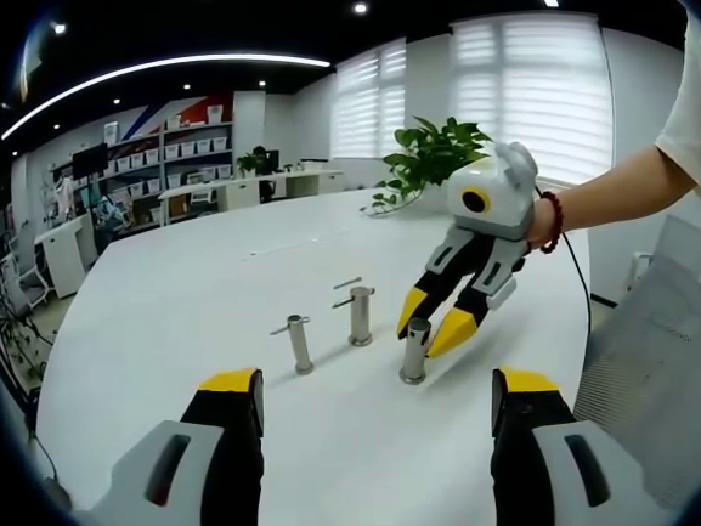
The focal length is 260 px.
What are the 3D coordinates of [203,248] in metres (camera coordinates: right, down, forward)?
(-0.376, -0.035, 0.578)

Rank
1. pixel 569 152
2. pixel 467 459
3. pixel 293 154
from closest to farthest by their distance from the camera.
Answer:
pixel 467 459 → pixel 569 152 → pixel 293 154

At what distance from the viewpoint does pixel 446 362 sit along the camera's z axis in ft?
0.79

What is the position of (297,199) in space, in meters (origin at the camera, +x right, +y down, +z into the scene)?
(-0.254, -0.295, 1.165)

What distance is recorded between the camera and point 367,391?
21.3 centimetres

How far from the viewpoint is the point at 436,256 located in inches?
9.56

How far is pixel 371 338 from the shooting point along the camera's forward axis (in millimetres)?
278

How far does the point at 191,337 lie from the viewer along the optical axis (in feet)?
0.90

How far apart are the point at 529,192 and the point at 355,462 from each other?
0.26 m

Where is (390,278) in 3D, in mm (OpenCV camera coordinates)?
(66, 26, 419)

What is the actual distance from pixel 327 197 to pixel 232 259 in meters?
0.77

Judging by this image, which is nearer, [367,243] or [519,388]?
[519,388]

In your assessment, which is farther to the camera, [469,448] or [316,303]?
[316,303]

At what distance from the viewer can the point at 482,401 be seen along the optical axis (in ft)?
0.61

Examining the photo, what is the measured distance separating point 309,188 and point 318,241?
3.02 meters

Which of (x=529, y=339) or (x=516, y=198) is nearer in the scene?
(x=516, y=198)

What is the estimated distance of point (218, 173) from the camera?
4.43 meters

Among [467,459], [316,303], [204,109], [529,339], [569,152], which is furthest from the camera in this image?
[204,109]

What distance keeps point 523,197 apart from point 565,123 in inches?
93.25

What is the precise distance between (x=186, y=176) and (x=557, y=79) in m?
5.69

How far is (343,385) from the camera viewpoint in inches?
8.69

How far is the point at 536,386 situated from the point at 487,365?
18.2 cm

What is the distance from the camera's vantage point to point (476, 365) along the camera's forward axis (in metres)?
0.23
